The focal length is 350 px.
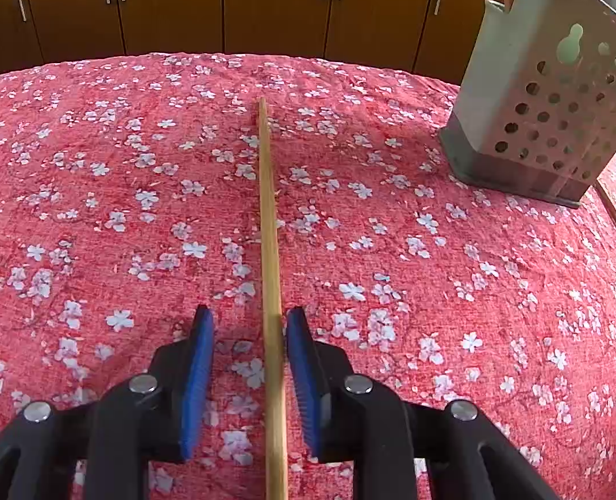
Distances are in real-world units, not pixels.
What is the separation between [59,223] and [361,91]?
0.728 feet

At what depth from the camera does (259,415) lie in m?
0.108

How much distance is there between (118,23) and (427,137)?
1238 millimetres

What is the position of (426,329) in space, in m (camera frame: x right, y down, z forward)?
(0.050, 0.033, 0.138)

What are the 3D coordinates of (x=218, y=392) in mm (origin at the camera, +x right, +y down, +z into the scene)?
(-29, 49, 111)

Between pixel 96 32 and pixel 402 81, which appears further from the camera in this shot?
pixel 96 32

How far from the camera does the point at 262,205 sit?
16.2cm

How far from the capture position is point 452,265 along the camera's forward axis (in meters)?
0.161

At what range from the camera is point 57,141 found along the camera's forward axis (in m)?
0.172

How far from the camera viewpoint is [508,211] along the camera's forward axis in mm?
195

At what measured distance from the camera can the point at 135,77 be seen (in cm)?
22.5

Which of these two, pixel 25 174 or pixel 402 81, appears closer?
pixel 25 174

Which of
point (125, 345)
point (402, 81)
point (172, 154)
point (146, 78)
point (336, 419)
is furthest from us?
point (402, 81)

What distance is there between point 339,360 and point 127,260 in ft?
0.324

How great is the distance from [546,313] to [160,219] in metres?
0.199

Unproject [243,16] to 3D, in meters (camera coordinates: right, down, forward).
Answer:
(-0.192, -0.799, 1.003)

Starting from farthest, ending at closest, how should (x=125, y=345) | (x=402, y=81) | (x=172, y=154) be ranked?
(x=402, y=81), (x=172, y=154), (x=125, y=345)

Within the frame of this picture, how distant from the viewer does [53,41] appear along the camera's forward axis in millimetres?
892

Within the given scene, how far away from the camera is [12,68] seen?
91.2cm

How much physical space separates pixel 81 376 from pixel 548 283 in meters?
0.226

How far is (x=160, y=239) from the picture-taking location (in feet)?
0.471

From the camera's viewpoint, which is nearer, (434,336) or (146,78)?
(434,336)

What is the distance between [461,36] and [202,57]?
1.313 meters
